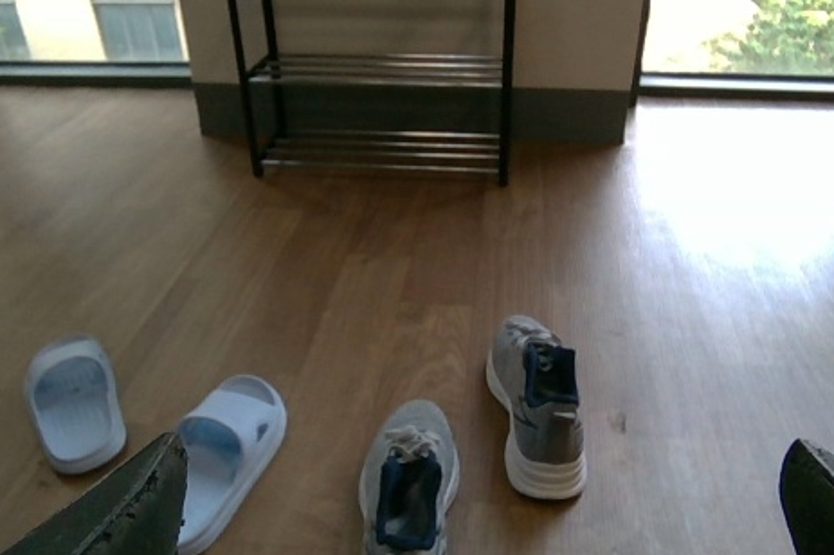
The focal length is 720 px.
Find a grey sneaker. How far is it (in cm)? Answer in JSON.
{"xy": [530, 373], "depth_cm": 72.5}
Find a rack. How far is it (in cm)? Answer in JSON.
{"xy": [274, 76], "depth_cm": 155.9}
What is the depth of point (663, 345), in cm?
97.1
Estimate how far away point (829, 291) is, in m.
1.08
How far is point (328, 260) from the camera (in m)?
1.17
